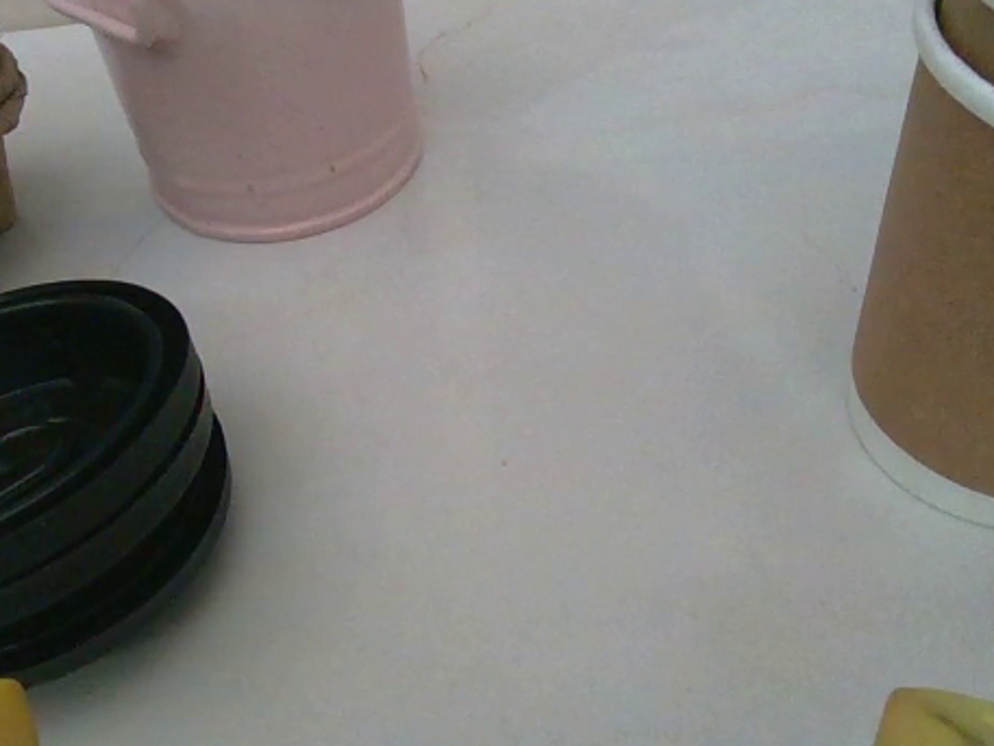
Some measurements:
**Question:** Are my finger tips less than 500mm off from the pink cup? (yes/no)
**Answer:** Yes

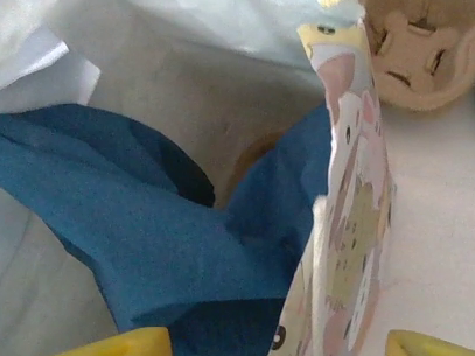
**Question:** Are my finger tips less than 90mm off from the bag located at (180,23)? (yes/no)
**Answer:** No

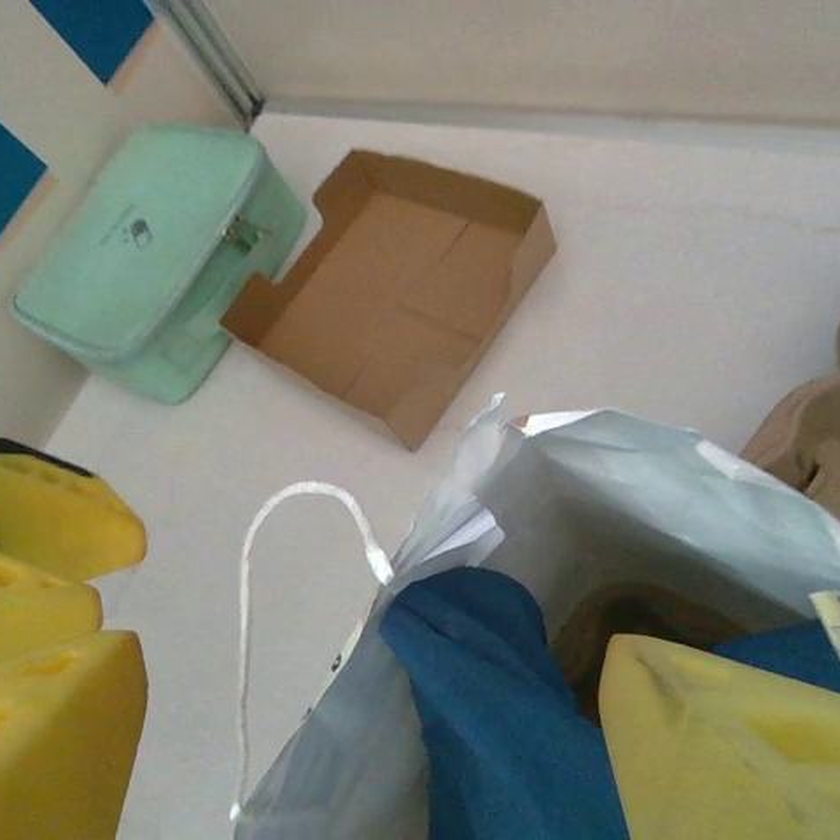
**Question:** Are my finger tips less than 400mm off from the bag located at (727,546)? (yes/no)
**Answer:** Yes

